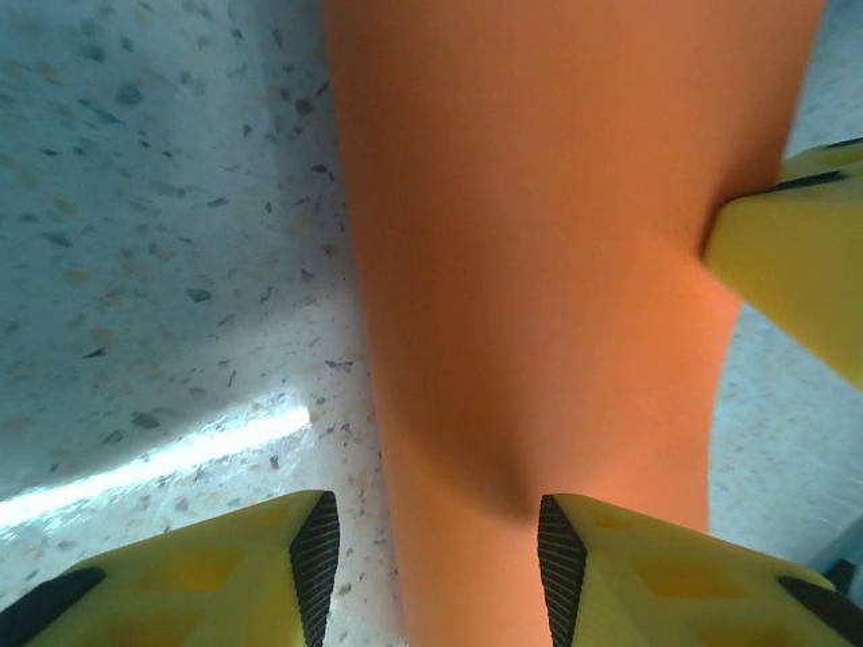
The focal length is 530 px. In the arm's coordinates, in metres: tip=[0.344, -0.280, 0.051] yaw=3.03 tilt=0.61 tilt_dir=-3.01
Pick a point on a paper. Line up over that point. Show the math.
Paper: at (540, 270)
Spot straight below the gripper: (405, 481)
Gap right in the image ≈ 0.018 m
Gap up in the image ≈ 0.043 m
Image right, in the arm's axes = (cos(yaw), sin(yaw)) = (cos(3.03), sin(3.03)) = (-0.994, 0.111)
Image up, in the arm's axes = (-sin(yaw), cos(yaw)) = (-0.111, -0.994)
Move = gap right * image right + gap up * image up = 0.018 * (-0.994, 0.111) + 0.043 * (-0.111, -0.994) = (-0.023, -0.041) m
Goal = tip + move = (0.344, -0.280) + (-0.023, -0.041) = (0.321, -0.321) m
Distance to move = sqrt((-0.023)^2 + (-0.041)^2) = 0.047 m
Lined up to begin with (within 0.02 m)? 0.047 >= 0.02, so no
